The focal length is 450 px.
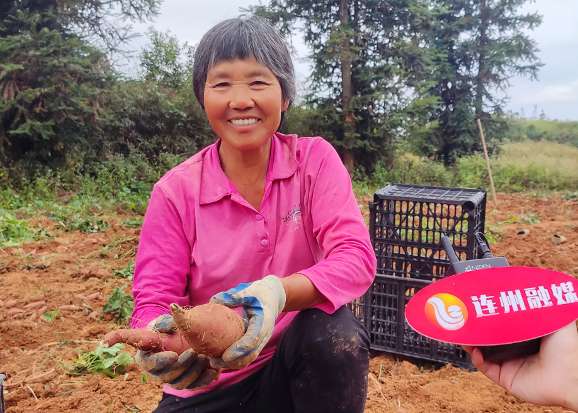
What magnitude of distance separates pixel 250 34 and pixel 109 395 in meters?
1.63

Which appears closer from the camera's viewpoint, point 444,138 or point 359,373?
point 359,373

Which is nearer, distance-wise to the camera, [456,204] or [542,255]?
[456,204]

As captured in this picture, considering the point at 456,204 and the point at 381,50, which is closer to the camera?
the point at 456,204

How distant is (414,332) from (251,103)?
1584mm

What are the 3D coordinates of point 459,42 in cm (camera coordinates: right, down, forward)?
(510, -492, 1336)

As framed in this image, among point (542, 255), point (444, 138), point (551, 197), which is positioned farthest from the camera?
point (444, 138)

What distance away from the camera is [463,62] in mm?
13416

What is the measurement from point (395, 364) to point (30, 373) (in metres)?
1.80

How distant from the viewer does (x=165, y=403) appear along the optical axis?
136 centimetres

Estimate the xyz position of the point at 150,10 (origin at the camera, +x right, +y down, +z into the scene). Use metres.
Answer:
(-2.83, -4.02, 9.24)

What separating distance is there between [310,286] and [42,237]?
420 cm

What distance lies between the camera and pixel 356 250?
1.28 m

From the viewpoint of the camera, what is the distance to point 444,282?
102 cm

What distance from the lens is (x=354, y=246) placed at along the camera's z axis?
4.24 ft

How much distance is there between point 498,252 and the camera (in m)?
4.26

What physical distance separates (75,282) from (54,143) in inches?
188

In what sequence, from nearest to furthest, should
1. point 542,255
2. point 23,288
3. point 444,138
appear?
point 23,288, point 542,255, point 444,138

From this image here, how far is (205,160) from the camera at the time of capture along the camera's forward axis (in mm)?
1489

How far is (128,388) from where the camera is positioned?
2060 millimetres

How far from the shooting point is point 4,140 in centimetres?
694

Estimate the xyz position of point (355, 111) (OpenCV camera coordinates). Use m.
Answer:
(1.53, -2.18, 10.32)

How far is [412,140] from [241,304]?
10334 millimetres
